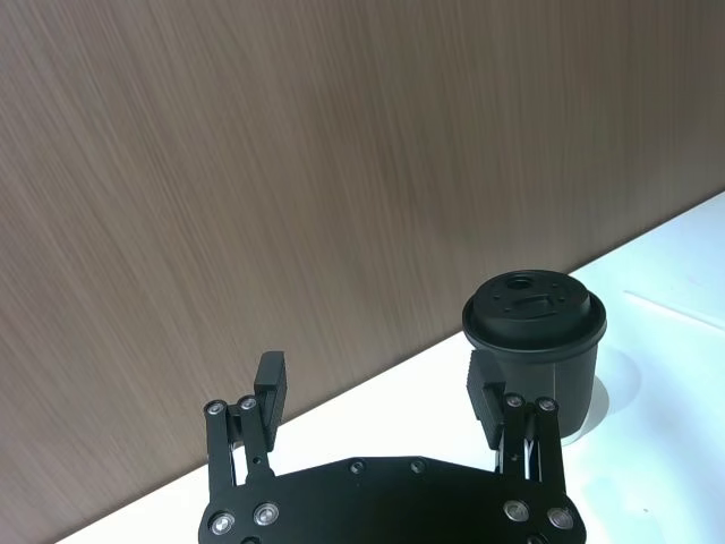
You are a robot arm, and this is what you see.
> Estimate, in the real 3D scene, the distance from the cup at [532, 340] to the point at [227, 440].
193mm
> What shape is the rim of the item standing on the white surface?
Round
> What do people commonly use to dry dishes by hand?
A dish towel
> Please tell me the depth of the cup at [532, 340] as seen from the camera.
268mm
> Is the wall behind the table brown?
Yes, it is brown
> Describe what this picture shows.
A black two-fingered gripper reaches over a white surface where a dark lidded cup stands, with a brown wood-grain panel behind.
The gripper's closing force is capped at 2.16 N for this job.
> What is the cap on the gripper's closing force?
2.16 N
